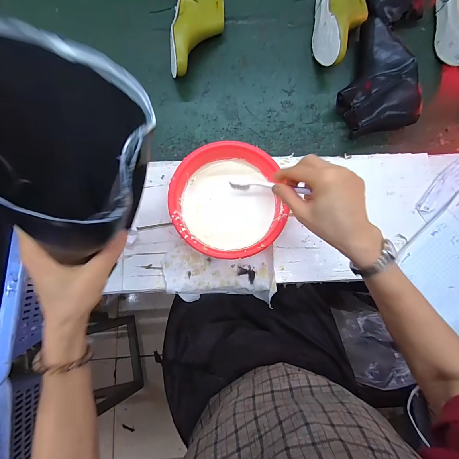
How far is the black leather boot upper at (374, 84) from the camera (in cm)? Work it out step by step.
Edges: (372, 16), (372, 133)
Real span: about 24.9 cm
Span in the image = 133 - 16 = 117 px
Focal length: about 260 px
Distance from the camera = focal length * real span / span in the image = 260 * 24.9 / 117 = 55.3 cm
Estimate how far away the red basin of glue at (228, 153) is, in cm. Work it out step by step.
Edges: (168, 210), (289, 210)
Real span: about 21.0 cm
Span in the image = 289 - 168 = 121 px
Distance from the camera = focal length * real span / span in the image = 260 * 21.0 / 121 = 45.1 cm
